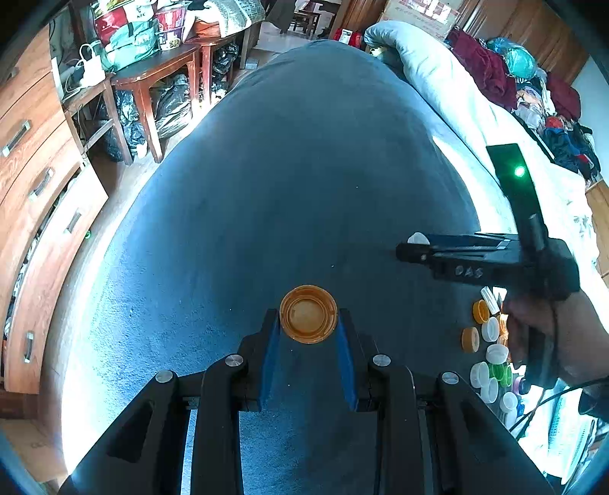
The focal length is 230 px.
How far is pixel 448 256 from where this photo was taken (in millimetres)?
133

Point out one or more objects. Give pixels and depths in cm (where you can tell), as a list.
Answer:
- counter (286, 171): 22.6 cm
- pale quilt (438, 76): 45.3 cm
- green light (520, 171)
- orange cap (308, 320): 11.4 cm

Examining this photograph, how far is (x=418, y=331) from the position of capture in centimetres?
18.9

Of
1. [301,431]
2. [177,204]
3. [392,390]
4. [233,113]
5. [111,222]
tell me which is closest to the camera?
[392,390]

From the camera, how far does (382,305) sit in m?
0.192

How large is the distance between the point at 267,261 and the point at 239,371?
0.115 meters

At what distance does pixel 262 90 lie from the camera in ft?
0.954

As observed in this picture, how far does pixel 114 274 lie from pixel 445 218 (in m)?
0.375

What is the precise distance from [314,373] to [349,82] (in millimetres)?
538

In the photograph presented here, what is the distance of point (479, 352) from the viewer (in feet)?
0.636

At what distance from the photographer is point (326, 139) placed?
270mm

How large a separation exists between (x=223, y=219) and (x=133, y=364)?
136 mm

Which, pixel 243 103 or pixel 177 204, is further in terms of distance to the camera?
pixel 243 103

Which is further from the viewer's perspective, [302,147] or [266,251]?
[302,147]

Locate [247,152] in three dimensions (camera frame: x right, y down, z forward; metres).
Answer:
(-0.060, -0.110, 0.224)

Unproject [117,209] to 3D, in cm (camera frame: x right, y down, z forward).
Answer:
(-66.9, -16.8, 62.0)

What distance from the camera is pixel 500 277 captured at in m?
0.111

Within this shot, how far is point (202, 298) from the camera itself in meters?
0.154
